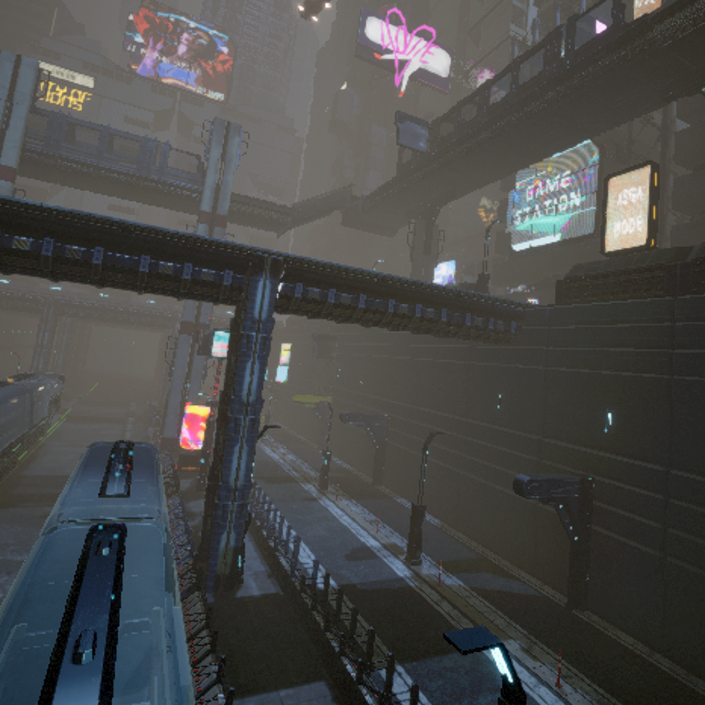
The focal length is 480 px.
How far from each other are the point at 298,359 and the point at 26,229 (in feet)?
143

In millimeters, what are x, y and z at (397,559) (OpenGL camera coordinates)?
(2135, -9042, -22392)

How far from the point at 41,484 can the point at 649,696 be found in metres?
33.4

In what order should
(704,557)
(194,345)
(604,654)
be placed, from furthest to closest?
(194,345), (604,654), (704,557)

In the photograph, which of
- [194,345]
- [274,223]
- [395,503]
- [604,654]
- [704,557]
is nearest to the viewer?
[704,557]

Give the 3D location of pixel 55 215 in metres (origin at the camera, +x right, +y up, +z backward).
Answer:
(-9.14, 4.37, -15.83)

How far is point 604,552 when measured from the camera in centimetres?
1800

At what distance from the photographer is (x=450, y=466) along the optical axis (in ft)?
91.5

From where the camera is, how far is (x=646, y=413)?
16928mm

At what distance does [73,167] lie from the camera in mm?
37657

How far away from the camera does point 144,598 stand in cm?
956

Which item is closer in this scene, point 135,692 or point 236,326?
point 135,692

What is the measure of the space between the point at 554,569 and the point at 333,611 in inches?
377

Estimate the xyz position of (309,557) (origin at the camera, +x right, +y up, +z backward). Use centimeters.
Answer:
(-167, -857, -2184)

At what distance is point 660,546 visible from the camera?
16.0 m

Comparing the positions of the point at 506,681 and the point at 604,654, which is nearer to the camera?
the point at 506,681

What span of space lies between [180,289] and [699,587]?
64.2 ft

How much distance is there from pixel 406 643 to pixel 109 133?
39951mm

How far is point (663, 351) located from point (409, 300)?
9.99 m

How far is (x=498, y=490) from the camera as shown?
23.8 metres

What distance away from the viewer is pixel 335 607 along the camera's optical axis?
58.2 ft

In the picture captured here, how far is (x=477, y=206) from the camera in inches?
2106

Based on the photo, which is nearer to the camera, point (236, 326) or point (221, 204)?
point (236, 326)
